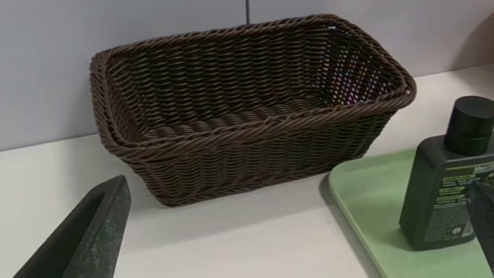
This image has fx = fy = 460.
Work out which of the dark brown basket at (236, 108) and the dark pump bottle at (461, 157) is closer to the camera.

the dark pump bottle

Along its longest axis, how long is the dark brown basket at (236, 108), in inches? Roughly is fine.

11in

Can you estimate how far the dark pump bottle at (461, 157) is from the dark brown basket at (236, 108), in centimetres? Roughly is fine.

30cm

